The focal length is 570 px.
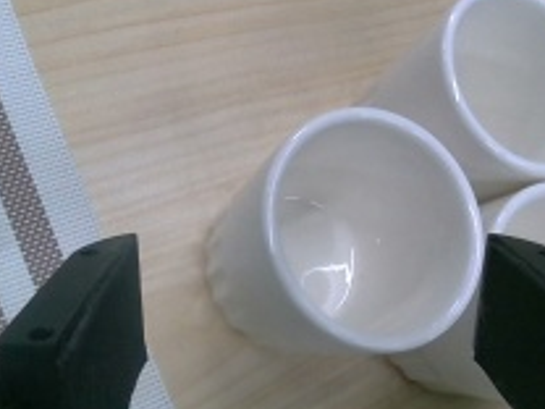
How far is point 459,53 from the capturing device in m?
0.20

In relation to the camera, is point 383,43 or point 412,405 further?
point 383,43

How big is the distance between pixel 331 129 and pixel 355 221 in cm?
6.0

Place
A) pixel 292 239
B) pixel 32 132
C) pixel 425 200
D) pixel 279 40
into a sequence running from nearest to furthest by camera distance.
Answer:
1. pixel 425 200
2. pixel 32 132
3. pixel 292 239
4. pixel 279 40

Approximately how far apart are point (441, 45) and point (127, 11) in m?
0.11

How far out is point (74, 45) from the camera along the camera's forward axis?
202 mm

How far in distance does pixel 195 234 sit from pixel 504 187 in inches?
3.99

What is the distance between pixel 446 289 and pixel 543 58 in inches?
3.77

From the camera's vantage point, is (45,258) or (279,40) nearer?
(45,258)

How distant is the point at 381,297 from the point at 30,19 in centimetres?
15.3

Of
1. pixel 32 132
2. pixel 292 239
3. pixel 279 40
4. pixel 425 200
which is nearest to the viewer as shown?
pixel 425 200

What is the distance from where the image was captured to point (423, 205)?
0.17 meters

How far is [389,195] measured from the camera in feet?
0.59

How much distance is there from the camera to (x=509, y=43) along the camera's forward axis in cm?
19.8

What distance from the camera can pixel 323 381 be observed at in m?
0.20

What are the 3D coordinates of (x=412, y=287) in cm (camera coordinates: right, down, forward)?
(4.1, 2.4, 16.7)

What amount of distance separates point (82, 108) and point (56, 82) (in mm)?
12

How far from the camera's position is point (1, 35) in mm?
193

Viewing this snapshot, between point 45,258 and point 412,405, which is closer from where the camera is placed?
point 45,258

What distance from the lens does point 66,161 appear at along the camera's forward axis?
18.9 cm

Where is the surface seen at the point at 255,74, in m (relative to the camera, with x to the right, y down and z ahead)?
(-0.007, -0.050, 0.224)

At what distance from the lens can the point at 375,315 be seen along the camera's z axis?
182 mm

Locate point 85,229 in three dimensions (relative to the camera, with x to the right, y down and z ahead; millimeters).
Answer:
(-62, 8, 185)
